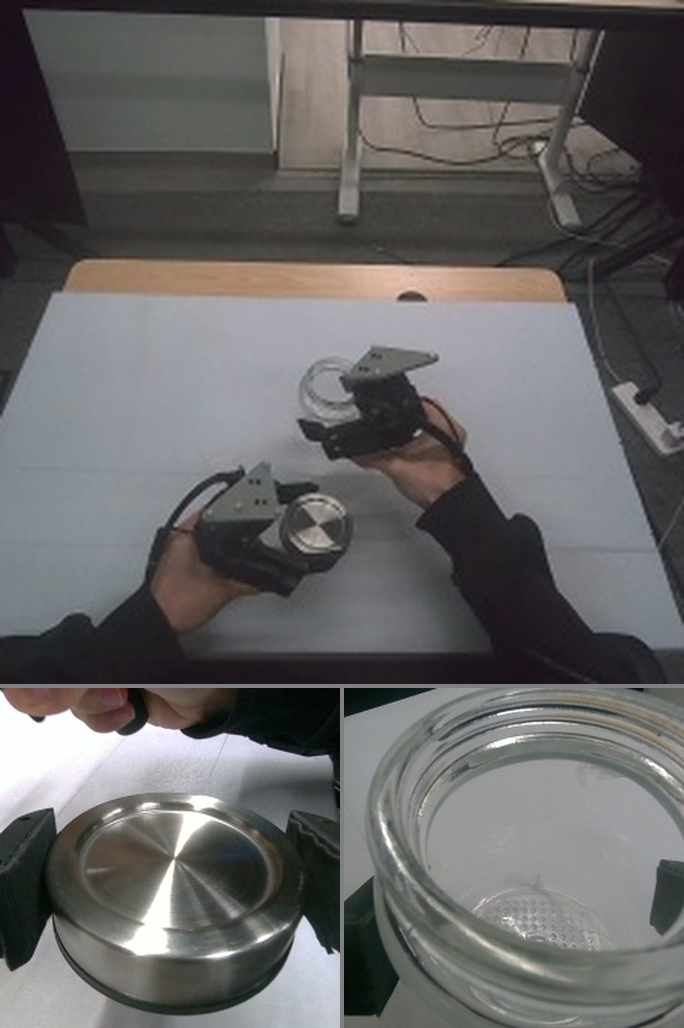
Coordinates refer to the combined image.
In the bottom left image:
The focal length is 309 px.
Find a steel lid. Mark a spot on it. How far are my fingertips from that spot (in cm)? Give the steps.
Where the fingertips would meet: at (165, 844), depth: about 10.8 cm
Steel lid: at (173, 901), depth: about 8.0 cm
Forward = object depth - fingertip depth = 8.0 - 10.8 = -2.8 cm
Right of the fingertips: about 0.1 cm
Down from the fingertips: about 1.6 cm
Distance = sqrt(forward^2 + right^2 + down^2) = sqrt((-2.8)^2 + 0.1^2 + 1.6^2) = 3.2 cm
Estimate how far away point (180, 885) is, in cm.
8.4
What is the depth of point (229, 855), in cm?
9.3
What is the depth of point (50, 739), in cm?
29.1
